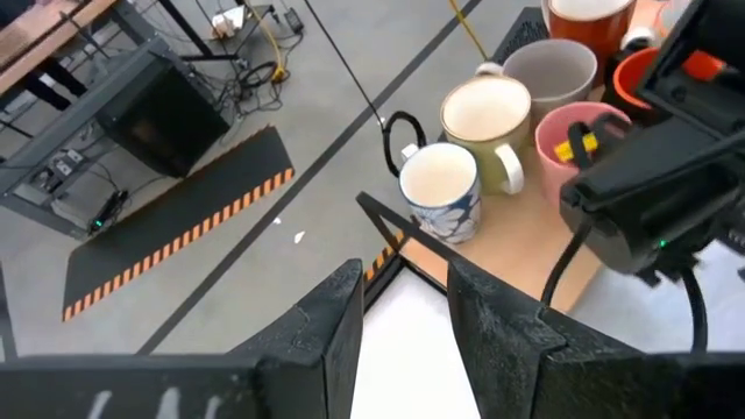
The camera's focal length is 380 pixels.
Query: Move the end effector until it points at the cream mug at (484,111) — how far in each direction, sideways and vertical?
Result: Right: 0.105 meters, up: 0.021 meters.
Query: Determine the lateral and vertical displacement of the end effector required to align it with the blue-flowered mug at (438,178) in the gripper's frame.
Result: Right: 0.054 meters, down: 0.045 meters.
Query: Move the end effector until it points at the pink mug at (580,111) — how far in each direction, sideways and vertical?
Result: Right: 0.200 meters, up: 0.022 meters.
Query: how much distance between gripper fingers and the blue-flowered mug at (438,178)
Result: 0.294 meters.
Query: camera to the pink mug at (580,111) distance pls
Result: 0.387 meters.
